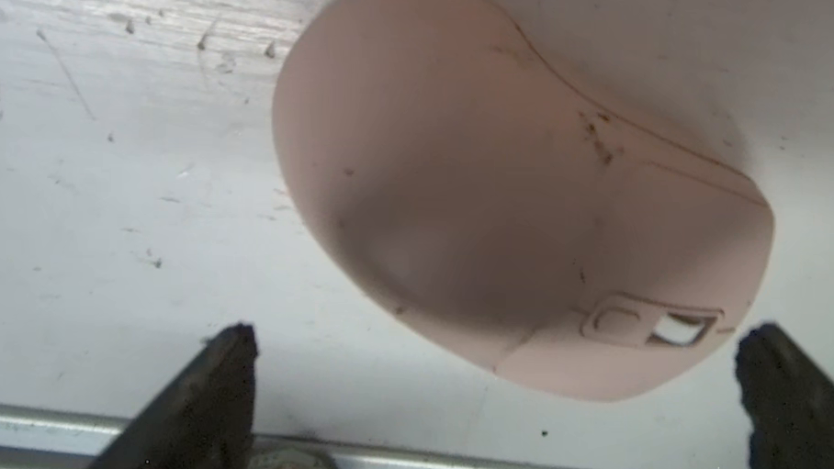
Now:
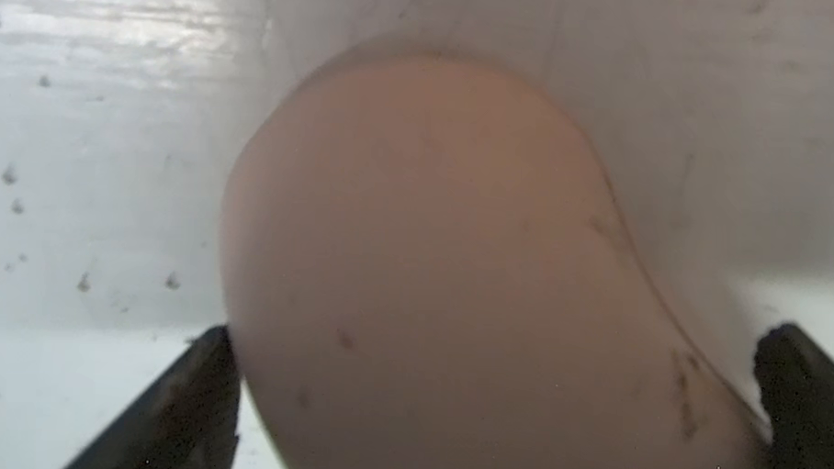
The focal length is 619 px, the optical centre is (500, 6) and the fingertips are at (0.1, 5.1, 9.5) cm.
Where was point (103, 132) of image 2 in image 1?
out of view
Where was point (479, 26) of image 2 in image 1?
out of view
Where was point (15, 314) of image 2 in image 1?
[141, 61]
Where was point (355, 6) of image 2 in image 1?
out of view
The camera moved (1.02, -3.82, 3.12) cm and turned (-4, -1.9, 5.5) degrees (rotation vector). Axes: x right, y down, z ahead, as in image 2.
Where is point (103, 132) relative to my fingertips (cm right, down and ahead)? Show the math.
Same point in image 1: out of view, so can't triangulate
Estimated depth ~ 9.2 cm
Right of the camera = (x - centre x) * depth / focal length = (103 - 500) * 9.2 / 619 = -5.9 cm
Down from the camera = (y - centre y) * depth / focal length = (132 - 6) * 9.2 / 619 = 1.9 cm
From the fingertips = (right, down, depth) - fingertips = (-5.9, 1.9, 9.2) - (0.1, 5.1, 9.5) = (-6.0, -3.2, -0.3) cm
Is that point where the fingertips would close? no
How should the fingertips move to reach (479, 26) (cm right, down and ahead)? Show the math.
Same point in image 1: out of view, so can't triangulate
Estimated depth ~ 9.1 cm
Right of the camera = (x - centre x) * depth / focal length = (479 - 500) * 9.1 / 619 = -0.3 cm
Down from the camera = (y - centre y) * depth / focal length = (26 - 6) * 9.1 / 619 = 0.3 cm
From the fingertips = (right, down, depth) - fingertips = (-0.3, 0.3, 9.1) - (0.1, 5.1, 9.5) = (-0.4, -4.8, -0.4) cm
Is that point where the fingertips would close? no
